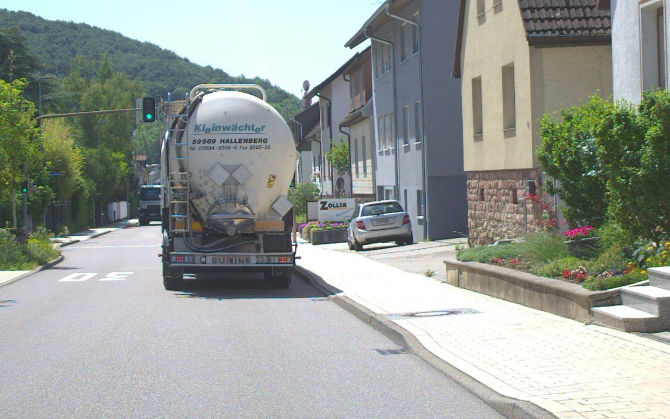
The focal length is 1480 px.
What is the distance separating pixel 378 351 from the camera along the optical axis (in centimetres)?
1561

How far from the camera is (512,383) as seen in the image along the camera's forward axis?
39.9 ft

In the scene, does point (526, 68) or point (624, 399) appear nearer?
point (624, 399)

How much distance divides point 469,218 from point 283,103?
18.1 m

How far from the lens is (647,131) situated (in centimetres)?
1746

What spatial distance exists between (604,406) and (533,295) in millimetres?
9212

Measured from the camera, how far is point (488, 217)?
36.5 m

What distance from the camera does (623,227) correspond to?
1918cm

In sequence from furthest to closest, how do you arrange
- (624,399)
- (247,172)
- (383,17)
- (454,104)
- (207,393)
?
1. (383,17)
2. (454,104)
3. (247,172)
4. (207,393)
5. (624,399)

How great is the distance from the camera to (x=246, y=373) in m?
13.6

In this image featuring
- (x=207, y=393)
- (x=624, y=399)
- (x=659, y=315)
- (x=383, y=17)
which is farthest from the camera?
(x=383, y=17)

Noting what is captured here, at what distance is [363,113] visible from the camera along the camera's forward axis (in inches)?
2623

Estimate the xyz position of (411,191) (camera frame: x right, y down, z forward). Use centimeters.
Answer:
(267, -62, 5129)

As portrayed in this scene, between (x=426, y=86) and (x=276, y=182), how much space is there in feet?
68.1

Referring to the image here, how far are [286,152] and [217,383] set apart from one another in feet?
46.8

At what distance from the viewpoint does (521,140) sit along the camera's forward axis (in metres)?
31.8

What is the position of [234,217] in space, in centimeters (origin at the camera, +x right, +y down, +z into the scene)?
(-180, 14, 2626)

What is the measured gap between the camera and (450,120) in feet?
145

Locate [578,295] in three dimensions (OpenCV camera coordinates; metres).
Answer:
(2.78, 0.97, 16.82)

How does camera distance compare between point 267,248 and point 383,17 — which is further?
point 383,17

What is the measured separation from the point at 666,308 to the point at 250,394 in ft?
15.2

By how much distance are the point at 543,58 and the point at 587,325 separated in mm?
14145

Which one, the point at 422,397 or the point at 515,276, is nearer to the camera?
the point at 422,397
